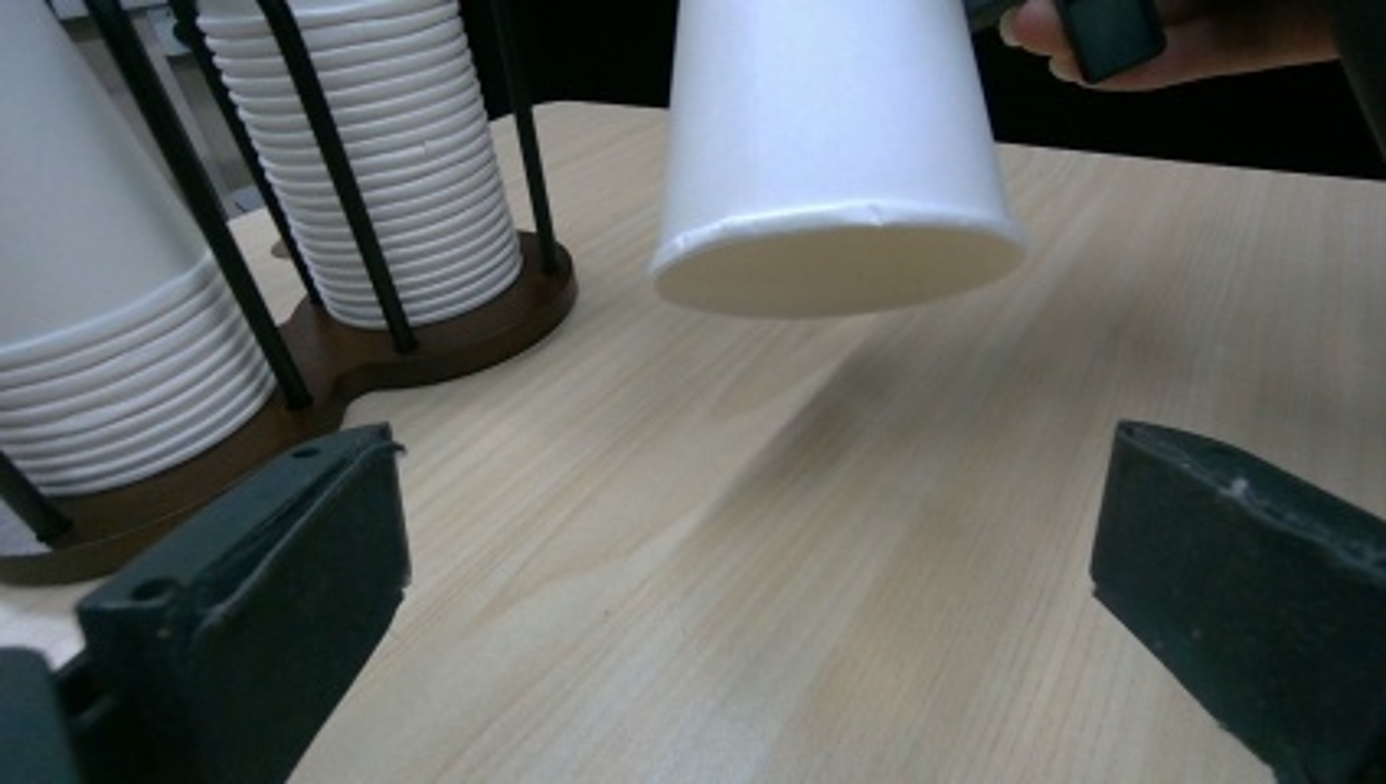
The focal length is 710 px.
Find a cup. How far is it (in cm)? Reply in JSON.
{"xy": [835, 148], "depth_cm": 12.6}
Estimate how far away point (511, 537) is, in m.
0.179
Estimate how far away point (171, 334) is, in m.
0.186
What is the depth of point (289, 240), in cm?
25.4
